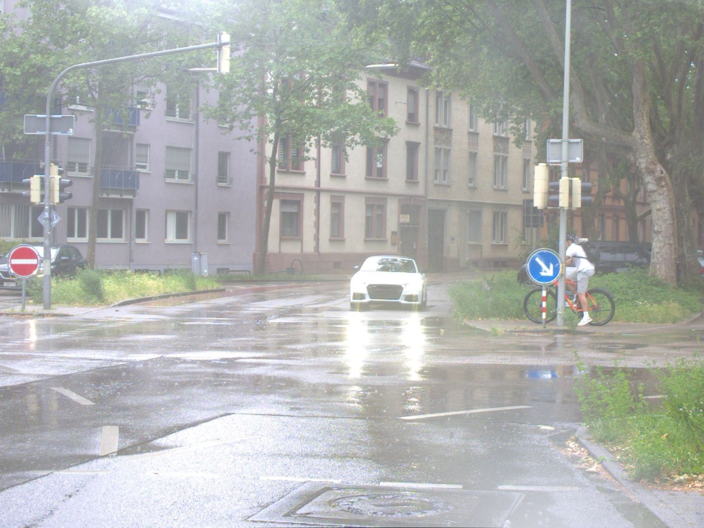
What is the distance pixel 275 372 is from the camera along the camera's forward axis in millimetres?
16172

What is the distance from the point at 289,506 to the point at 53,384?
22143mm

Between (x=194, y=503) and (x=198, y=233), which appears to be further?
(x=198, y=233)

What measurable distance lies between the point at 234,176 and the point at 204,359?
175 ft

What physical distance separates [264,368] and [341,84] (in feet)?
172

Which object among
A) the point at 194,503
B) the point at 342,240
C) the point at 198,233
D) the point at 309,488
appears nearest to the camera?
the point at 194,503

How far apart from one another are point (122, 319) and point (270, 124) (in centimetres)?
4335

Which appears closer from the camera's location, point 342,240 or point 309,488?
point 309,488

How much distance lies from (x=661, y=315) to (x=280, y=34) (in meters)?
43.8

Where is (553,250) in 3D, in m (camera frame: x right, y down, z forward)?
(3.70, -0.25, 27.60)

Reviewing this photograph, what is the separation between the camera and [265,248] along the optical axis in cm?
7285

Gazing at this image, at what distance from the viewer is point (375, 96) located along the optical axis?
6670 centimetres

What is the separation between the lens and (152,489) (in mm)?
8857

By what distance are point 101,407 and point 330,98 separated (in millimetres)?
35320

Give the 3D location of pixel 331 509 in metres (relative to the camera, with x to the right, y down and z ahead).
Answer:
(-0.11, 1.35, 8.34)

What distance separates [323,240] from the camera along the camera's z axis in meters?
76.7

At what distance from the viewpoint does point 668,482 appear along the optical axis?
929cm

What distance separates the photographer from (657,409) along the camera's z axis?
11.3m

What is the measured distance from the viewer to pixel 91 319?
30.2 metres

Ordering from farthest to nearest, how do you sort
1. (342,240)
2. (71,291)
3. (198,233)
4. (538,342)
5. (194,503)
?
(342,240), (198,233), (71,291), (538,342), (194,503)

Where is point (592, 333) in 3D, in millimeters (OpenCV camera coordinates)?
(4378, 1260, 27394)

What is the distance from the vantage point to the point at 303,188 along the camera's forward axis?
7517cm
